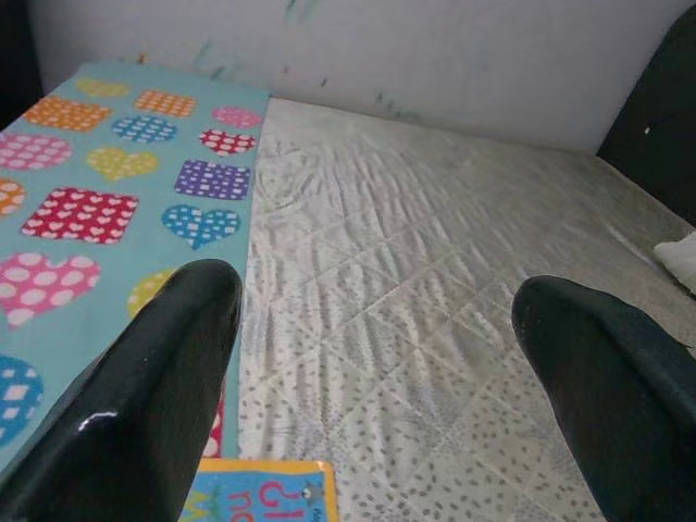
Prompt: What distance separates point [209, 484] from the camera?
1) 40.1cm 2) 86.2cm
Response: 1

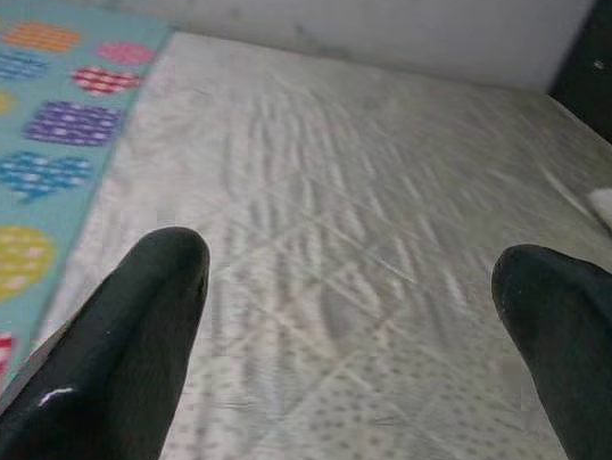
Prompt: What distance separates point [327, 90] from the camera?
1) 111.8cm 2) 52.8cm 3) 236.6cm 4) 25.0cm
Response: 1

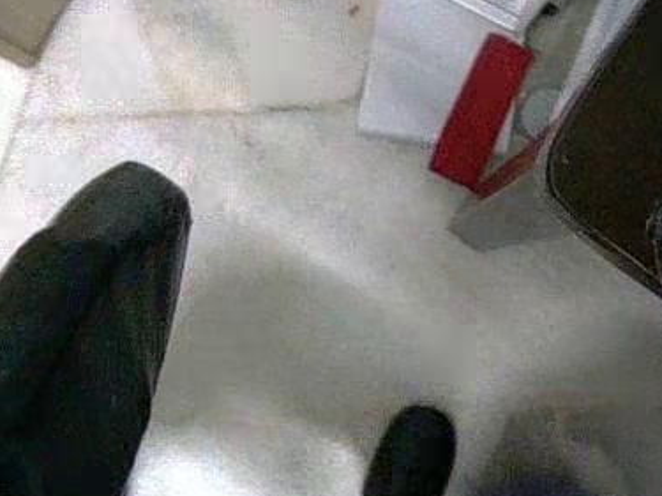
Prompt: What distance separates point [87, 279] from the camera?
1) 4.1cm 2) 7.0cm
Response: 2

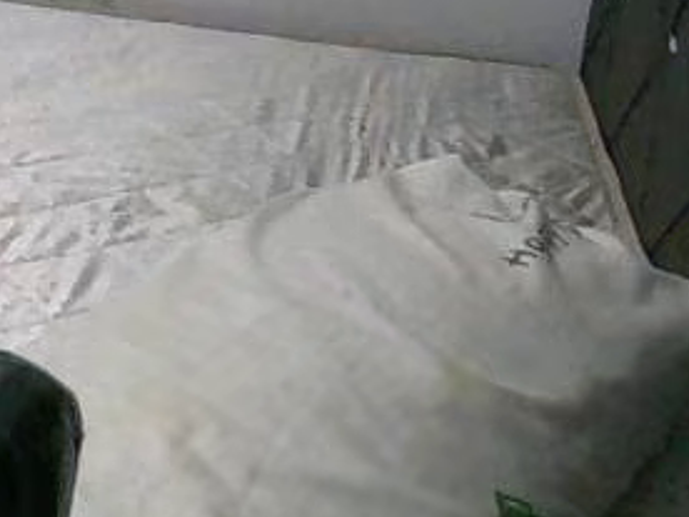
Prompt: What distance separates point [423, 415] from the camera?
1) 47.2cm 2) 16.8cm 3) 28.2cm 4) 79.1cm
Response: 1

